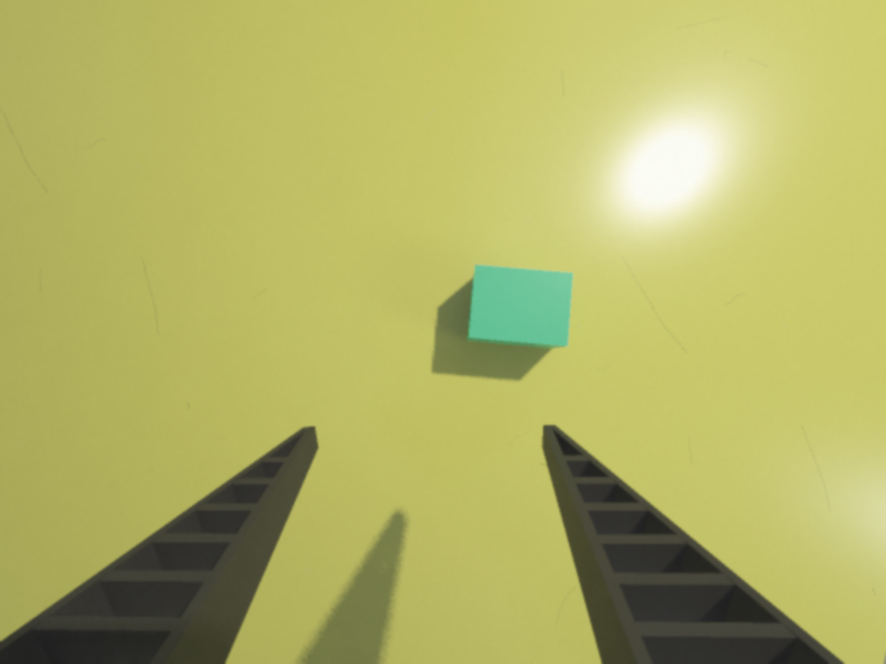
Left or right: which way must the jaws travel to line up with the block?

right

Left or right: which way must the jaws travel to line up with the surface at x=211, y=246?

left

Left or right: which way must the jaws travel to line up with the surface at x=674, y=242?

right

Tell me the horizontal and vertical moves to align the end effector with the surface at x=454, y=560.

right: 0.9 cm, down: 10.8 cm

